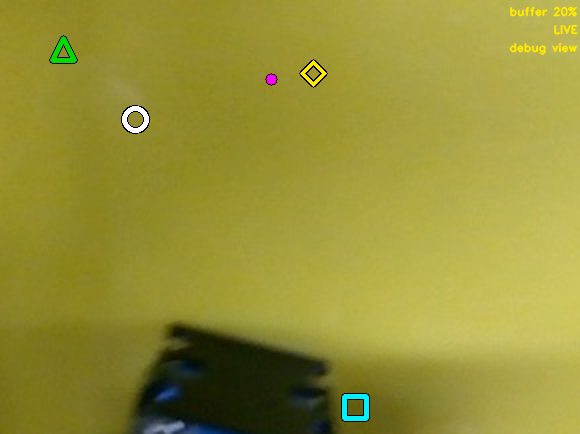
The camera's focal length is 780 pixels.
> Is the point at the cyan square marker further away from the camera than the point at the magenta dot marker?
Yes
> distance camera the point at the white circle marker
13.2 cm
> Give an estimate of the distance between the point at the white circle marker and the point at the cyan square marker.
7.3 cm
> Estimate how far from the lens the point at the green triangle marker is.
12.7 cm
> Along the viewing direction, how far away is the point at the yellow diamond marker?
12.9 cm
